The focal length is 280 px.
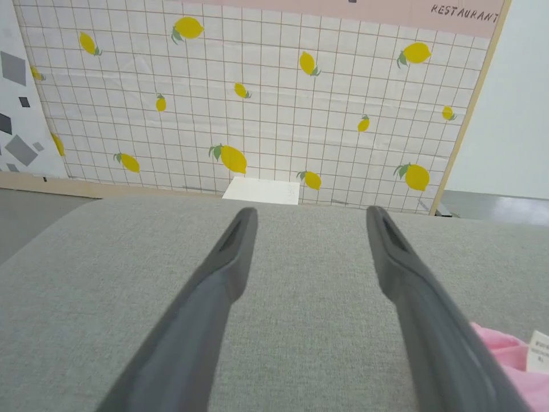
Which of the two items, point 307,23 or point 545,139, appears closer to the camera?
point 307,23

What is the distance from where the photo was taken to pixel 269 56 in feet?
2.358

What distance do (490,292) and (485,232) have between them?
0.132 metres

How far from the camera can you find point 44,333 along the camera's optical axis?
9.03 inches

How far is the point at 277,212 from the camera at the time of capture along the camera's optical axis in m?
0.384

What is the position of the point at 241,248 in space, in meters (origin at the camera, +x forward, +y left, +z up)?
(0.092, 0.011, -0.013)

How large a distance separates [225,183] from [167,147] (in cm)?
20.6

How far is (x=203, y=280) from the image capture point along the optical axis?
3.11 inches

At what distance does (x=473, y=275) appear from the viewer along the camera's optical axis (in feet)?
0.909

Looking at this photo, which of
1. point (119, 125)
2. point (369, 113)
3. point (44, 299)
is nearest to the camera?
point (44, 299)

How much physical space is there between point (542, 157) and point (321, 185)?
859 millimetres

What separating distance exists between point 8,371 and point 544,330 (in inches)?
16.71

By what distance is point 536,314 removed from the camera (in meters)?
0.234

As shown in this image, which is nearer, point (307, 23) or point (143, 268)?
point (143, 268)

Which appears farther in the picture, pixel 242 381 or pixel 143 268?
pixel 143 268

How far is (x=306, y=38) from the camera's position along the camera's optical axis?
0.686 m

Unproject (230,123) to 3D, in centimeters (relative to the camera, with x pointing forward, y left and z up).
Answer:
(82.6, 12.8, 24.2)

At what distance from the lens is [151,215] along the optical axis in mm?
372

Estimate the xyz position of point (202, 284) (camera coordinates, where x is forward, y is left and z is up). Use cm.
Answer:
(7.7, 1.9, -2.1)

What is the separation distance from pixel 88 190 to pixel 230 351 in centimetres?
102.2

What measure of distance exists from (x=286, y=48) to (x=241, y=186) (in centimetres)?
40.9

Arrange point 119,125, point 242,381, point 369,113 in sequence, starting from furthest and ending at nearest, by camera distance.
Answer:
point 119,125 > point 369,113 > point 242,381

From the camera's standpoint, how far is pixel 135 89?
80.0cm
